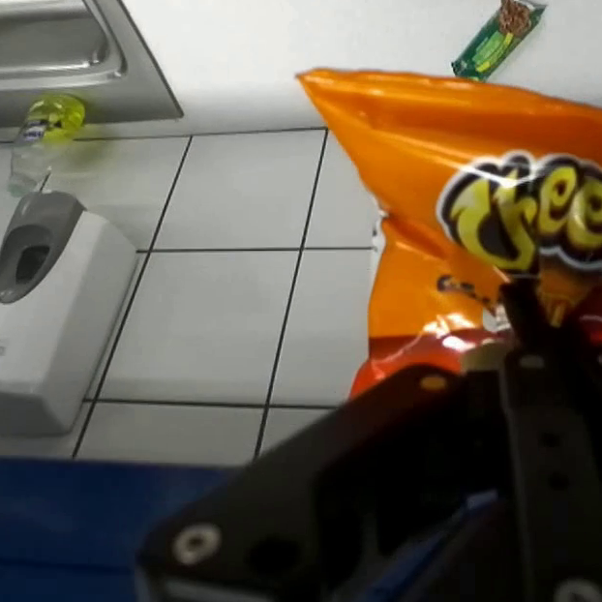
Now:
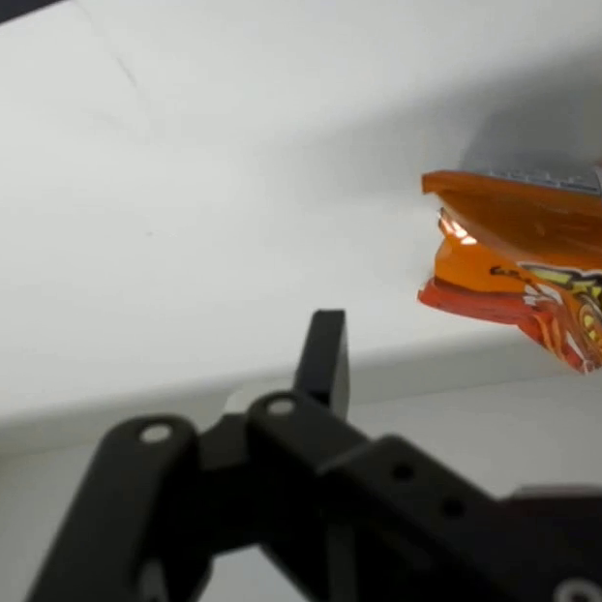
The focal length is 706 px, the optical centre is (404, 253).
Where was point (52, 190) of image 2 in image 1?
out of view
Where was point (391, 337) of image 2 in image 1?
out of view
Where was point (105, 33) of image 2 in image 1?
out of view
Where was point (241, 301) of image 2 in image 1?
out of view
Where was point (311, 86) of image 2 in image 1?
out of view
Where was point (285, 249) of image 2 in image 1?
out of view
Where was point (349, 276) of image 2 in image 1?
out of view
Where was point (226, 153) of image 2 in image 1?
out of view
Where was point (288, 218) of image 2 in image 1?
out of view
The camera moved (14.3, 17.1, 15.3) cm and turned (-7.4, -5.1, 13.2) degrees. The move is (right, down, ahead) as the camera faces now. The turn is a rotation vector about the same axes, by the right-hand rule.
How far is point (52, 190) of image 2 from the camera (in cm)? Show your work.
Match in image 1: out of view, so can't triangulate
Depth by eye ≈ 21.3 cm
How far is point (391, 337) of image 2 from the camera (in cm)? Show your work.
Match in image 1: out of view, so can't triangulate
Depth by eye ≈ 34.5 cm
